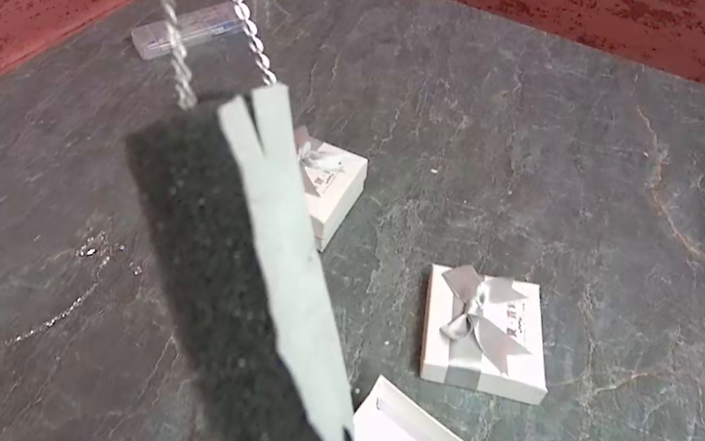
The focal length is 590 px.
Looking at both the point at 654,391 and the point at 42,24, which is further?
the point at 42,24

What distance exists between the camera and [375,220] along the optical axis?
0.49 metres

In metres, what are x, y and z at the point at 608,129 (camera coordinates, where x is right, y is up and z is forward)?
(0.241, 0.085, 0.580)

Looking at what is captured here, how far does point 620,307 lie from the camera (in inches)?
17.92

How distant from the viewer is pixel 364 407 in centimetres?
38.7

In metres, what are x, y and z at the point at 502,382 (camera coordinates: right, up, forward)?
(0.091, -0.090, 0.398)

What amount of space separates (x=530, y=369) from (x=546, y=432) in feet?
0.11

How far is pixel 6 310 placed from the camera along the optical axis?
42.2 cm

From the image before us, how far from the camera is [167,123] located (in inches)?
2.49

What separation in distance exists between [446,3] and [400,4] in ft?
0.19

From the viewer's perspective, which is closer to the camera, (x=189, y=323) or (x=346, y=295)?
(x=189, y=323)

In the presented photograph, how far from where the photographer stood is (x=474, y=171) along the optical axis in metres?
0.54

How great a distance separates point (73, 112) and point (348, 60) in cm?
28.5

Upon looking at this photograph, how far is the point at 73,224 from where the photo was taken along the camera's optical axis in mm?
474

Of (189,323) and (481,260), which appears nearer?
(189,323)

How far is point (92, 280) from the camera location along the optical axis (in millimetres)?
442

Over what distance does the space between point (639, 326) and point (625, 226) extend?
8.9 cm

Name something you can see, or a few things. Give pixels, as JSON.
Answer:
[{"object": "foam-backed insert card", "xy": [277, 257]}]
